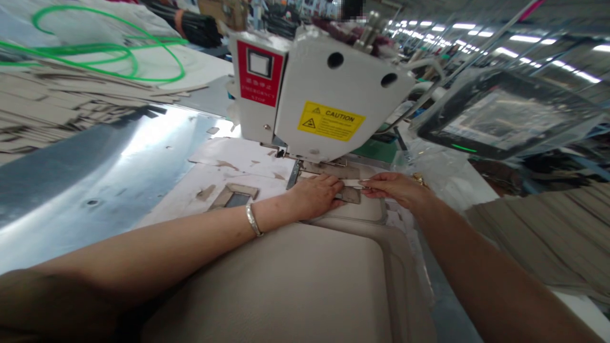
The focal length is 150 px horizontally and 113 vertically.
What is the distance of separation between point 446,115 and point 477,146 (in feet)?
0.428

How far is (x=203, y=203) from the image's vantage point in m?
0.242

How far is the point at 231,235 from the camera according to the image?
170 millimetres

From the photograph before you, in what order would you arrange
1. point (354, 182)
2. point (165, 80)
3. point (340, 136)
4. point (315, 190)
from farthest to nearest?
point (165, 80)
point (354, 182)
point (315, 190)
point (340, 136)

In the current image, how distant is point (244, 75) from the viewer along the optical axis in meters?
0.134

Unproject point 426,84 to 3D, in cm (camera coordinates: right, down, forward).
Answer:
(36.8, -36.8, 47.2)

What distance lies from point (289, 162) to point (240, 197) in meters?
0.144

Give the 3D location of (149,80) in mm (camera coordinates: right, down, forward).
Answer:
(-449, -352, 432)

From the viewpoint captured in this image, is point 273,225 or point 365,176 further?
point 365,176

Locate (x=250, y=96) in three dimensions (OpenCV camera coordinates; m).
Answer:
(-0.057, -0.102, 0.152)

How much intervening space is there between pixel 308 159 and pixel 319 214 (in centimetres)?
12.1

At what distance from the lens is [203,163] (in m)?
0.289

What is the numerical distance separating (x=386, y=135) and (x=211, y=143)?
498 mm

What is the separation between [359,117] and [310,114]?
0.049m

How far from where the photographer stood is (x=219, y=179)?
0.276m

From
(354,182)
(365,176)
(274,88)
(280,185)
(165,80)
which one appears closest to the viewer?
(274,88)

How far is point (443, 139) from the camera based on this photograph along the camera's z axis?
11.44 inches

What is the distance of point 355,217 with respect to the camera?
0.299 m

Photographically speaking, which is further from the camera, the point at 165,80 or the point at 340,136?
the point at 165,80

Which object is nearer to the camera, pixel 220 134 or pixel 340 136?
pixel 340 136

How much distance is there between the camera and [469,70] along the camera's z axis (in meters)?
0.212

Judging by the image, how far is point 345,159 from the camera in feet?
1.289

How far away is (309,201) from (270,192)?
8.8cm
